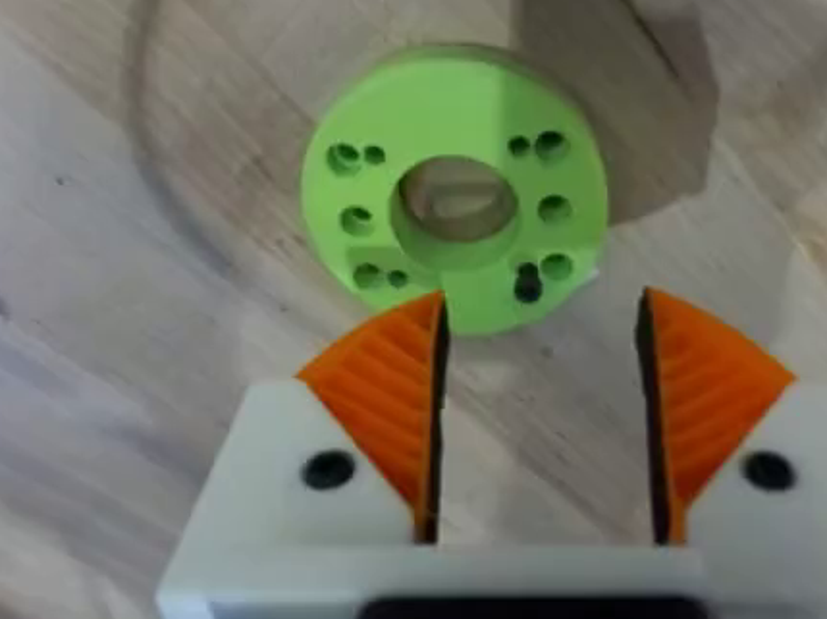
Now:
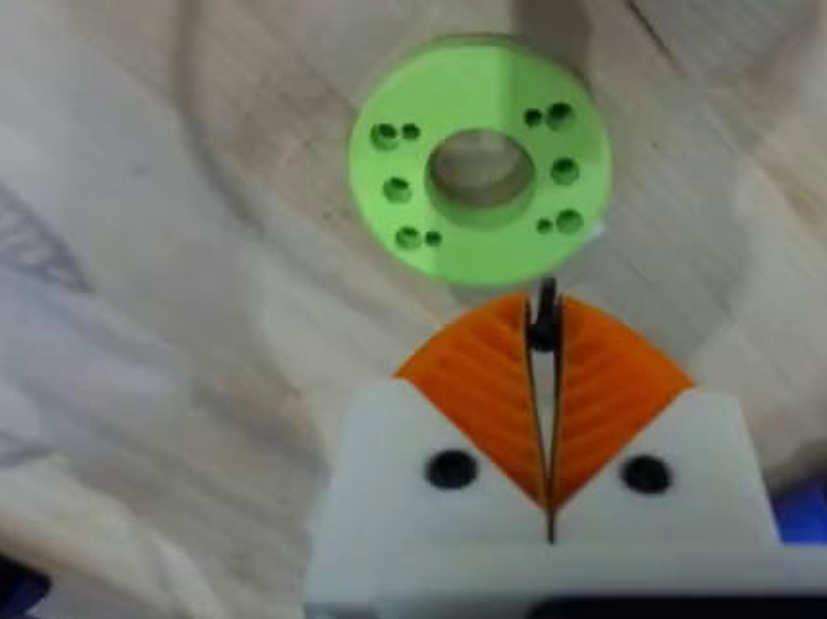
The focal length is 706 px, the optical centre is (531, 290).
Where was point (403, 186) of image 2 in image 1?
[365, 216]
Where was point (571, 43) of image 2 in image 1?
[569, 62]
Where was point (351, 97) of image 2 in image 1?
[310, 110]
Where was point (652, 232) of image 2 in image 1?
[652, 279]
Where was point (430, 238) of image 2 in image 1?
[394, 276]
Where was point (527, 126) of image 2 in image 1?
[511, 156]
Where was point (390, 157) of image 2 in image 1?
[349, 182]
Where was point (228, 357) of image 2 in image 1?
[166, 394]
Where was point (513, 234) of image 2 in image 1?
[492, 277]
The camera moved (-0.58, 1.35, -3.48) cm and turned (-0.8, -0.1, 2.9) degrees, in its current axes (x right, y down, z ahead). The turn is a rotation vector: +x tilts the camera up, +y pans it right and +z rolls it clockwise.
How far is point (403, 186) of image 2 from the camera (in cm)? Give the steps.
Same point in image 1: (365, 216)
Lens distortion: small
With the camera's turn undone = (365, 216) rotated by (0.8, 0.1, -2.9) degrees = (362, 215)
Parallax in x = 362 - 403 = -41 px
Pixels from centre = 362 - 531 = -169 px
Depth = (focal length * move right - pixels from centre * move ahead) / parallax = (706 * (-0.58) - (-169) * (-3.48)) / (-41) = (-409.48 - 588.12) / (-41) = -997.6 / (-41) = 24.3 cm
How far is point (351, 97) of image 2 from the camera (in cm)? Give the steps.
Same point in image 1: (310, 110)
Lens distortion: small
With the camera's turn undone = (310, 110) rotated by (0.8, 0.1, -2.9) degrees = (301, 111)
Parallax in x = 301 - 351 = -50 px
Pixels from centre = 301 - 531 = -230 px
Depth = (focal length * move right - pixels from centre * move ahead) / parallax = (706 * (-0.58) - (-230) * (-3.48)) / (-50) = (-409.48 - 800.4) / (-50) = -1209.88 / (-50) = 24.2 cm
